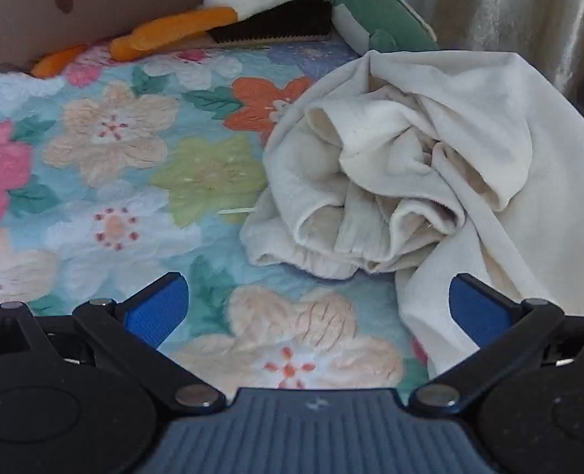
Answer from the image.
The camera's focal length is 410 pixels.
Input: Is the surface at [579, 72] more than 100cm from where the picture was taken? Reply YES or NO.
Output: NO
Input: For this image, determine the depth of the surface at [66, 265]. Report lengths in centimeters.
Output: About 31.1cm
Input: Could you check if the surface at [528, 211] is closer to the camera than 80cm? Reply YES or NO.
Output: YES
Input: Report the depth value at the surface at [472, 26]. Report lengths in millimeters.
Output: About 736mm
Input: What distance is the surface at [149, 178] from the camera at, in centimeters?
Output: About 40.4cm
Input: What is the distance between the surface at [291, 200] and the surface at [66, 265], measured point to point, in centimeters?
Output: About 20.0cm
